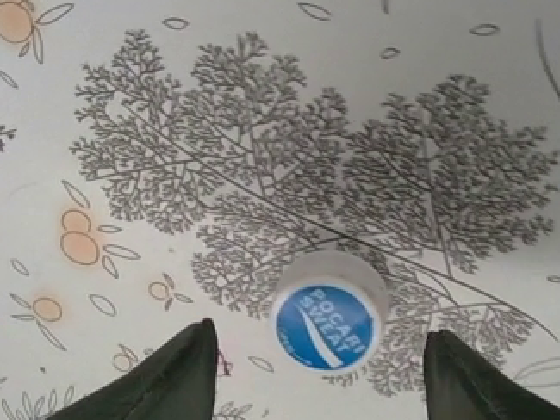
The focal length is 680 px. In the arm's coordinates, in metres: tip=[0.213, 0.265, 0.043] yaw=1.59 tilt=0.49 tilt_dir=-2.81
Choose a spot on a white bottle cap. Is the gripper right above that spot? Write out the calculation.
White bottle cap: pixel (329, 312)
Going straight down, the gripper lands at: (333, 302)
Error right in the image: about -0.001 m
Error up in the image: about -0.003 m
Image right, in the arm's axes = (cos(yaw), sin(yaw)) = (cos(1.59), sin(1.59)) = (-0.019, 1.000)
Image up, in the arm's axes = (-sin(yaw), cos(yaw)) = (-1.000, -0.019)
Move = error right * image right + error up * image up = -0.001 * (-0.019, 1.000) + (-0.003) * (-1.000, -0.019) = (0.003, -0.001) m
New position = tip + move = (0.213, 0.265) + (0.003, -0.001) = (0.216, 0.264) m
Distance to move = sqrt(0.003^2 + (-0.001)^2) = 0.003 m
Lined up (within 0.02 m)? 0.003 < 0.02, so yes
